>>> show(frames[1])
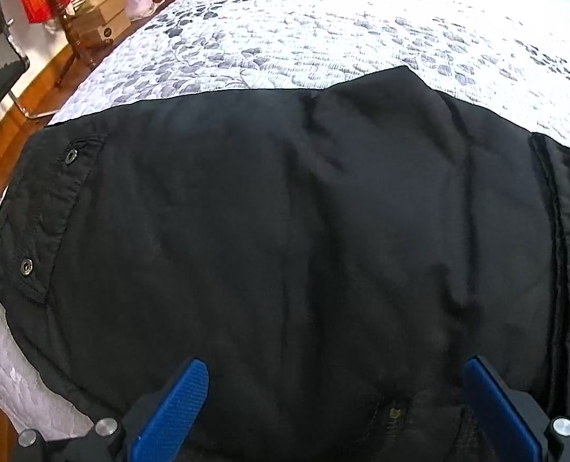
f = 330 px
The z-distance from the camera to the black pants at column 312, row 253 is 14.2 centimetres.
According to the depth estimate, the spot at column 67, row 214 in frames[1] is 17.8 centimetres from the camera.
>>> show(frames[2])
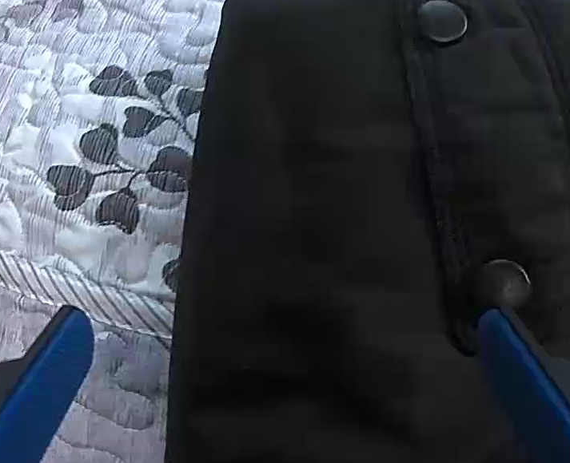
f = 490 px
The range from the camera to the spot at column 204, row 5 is 25.7 centimetres.
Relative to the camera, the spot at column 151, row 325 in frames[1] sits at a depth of 14.5 centimetres.
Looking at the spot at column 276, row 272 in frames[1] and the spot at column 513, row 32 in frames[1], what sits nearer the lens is the spot at column 276, row 272 in frames[1].
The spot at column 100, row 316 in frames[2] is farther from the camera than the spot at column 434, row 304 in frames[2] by 7.6 centimetres.
